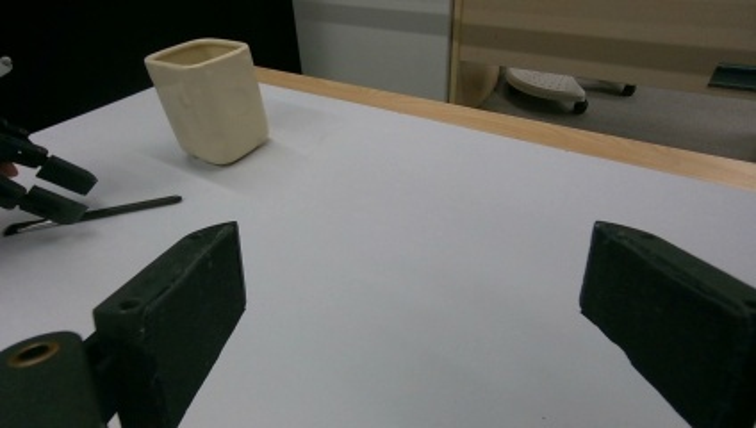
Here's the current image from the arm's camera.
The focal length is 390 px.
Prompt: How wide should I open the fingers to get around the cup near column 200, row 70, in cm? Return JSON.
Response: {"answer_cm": 9.4}

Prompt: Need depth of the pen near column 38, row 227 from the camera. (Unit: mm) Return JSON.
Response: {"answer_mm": 348}

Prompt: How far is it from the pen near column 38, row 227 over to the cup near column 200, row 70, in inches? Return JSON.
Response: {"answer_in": 8.0}

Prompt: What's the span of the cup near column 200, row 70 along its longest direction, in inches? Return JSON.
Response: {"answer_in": 5.3}

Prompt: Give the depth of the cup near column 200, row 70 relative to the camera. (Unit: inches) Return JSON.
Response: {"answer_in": 13.5}

